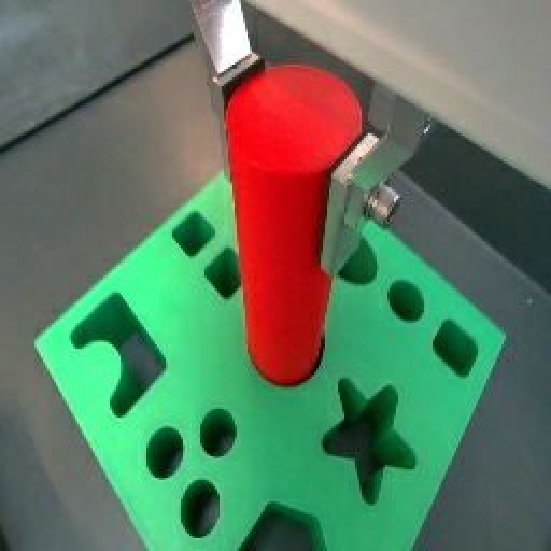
Q: Please identify which of the star located at <364, 425> and pixel <162, 205> is nearest the camera. Use a full sentence.
A: Between the star located at <364, 425> and pixel <162, 205>, the one more in the foreground is the star located at <364, 425>.
Q: Report the depth value at pixel <425, 244>. No need to be exact. Tell me briefly.
A: From the lens, pixel <425, 244> is about 33 cm away.
Q: Please give distance of the star located at <364, 425> from pixel <233, 489>. No need to be exact. Tell me briefly.
A: Straight-line distance, the star located at <364, 425> to pixel <233, 489>: 11 cm.
